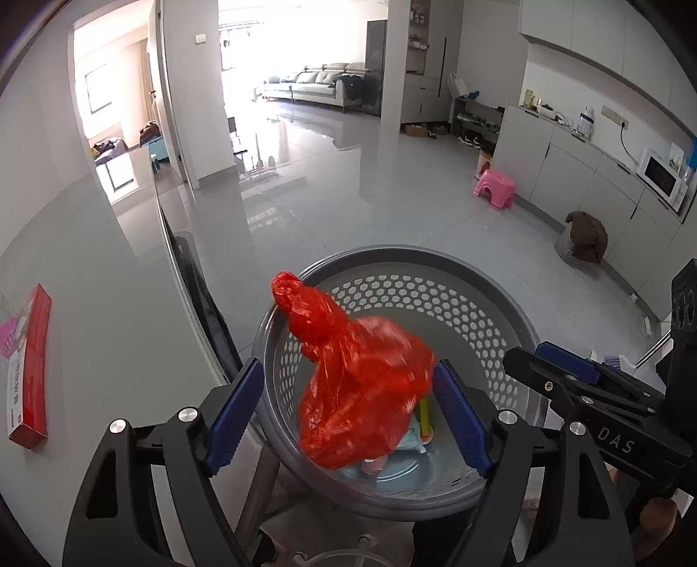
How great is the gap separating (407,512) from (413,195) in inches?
76.99

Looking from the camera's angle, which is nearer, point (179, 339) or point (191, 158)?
point (179, 339)

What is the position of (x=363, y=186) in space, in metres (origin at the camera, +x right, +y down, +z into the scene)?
(0.106, -0.789, 1.885)

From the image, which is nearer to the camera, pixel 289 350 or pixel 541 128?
pixel 289 350

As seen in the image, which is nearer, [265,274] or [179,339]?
[179,339]

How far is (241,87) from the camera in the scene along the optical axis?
4405 mm

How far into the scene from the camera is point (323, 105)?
408.8 cm

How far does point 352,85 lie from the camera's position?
328.7cm

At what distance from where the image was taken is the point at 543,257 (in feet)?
4.75

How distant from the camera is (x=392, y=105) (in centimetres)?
275.9

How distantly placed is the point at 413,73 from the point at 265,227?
2.78 m

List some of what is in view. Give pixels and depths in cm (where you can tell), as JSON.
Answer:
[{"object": "pink stool", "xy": [495, 183], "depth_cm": 172.3}, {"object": "crumpled red plastic bag", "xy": [353, 384], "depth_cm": 14.5}, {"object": "red box", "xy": [28, 371]}, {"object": "grey perforated trash bin", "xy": [436, 297], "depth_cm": 32.1}, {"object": "grey table", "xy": [109, 314]}, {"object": "dark basket", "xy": [582, 240]}]

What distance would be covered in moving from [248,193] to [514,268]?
73.92 inches

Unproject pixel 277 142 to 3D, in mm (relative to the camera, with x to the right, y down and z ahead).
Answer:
(-812, -1701, 2621)

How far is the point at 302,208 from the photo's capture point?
1659mm

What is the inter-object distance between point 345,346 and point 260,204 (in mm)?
1774

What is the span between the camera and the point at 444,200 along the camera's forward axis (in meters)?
1.80

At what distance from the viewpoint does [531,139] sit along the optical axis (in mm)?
1465
